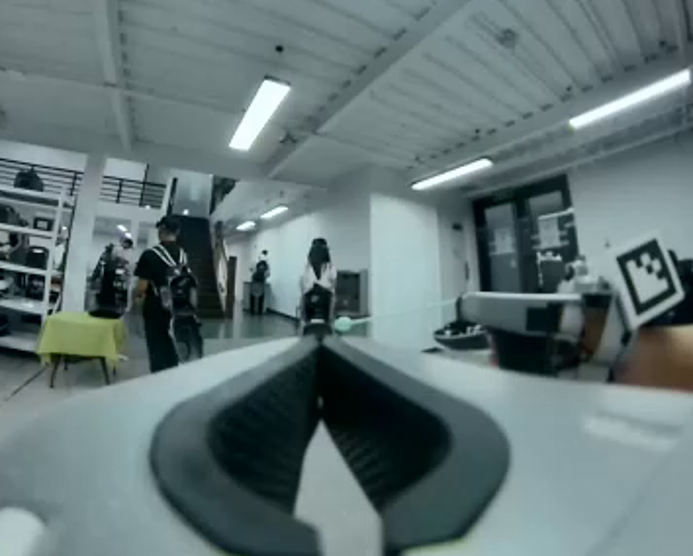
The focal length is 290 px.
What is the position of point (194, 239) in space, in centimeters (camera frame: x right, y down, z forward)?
(-338.5, -73.8, 607.4)

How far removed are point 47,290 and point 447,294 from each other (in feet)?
18.574

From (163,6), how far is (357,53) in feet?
5.037

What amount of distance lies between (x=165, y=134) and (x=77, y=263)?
2020mm

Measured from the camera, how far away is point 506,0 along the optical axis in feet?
4.378

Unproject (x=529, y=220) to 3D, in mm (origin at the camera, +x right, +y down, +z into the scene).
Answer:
(3291, -876, 4898)

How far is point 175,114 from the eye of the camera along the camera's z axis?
2602 mm

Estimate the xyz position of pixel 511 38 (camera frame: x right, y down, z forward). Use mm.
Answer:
(1378, -1747, 1675)

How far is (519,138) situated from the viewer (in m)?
3.070

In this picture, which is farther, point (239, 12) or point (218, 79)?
point (218, 79)

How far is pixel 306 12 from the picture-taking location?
1.448 metres

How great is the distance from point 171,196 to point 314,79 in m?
4.992

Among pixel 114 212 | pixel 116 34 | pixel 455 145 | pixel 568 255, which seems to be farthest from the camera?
pixel 114 212

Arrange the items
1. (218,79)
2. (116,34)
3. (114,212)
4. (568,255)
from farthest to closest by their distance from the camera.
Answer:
(114,212), (568,255), (218,79), (116,34)

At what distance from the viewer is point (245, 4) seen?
1.317 m

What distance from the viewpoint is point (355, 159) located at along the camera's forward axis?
4.142 meters

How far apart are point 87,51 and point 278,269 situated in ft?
16.765

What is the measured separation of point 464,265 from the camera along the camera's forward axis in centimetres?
545.4

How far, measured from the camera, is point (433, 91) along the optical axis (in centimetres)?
245.9

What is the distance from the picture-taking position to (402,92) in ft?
8.130

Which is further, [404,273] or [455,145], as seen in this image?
[404,273]

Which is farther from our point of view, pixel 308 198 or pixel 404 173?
pixel 308 198

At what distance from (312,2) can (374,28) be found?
1.695 feet
